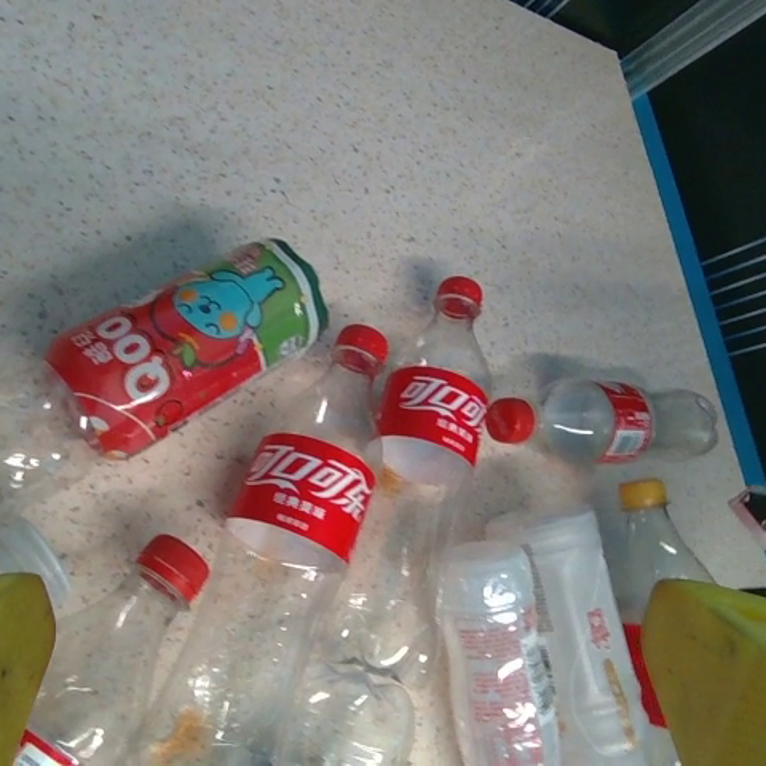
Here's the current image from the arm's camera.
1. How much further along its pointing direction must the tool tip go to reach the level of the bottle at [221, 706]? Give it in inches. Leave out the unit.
4.8
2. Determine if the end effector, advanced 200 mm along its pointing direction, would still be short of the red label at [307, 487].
No
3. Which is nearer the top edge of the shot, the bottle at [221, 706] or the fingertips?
The fingertips
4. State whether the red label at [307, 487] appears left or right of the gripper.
left
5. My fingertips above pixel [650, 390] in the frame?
No
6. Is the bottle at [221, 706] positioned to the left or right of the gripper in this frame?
left
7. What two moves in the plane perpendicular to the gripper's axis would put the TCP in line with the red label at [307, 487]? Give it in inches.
0.7 to the left, 3.7 down
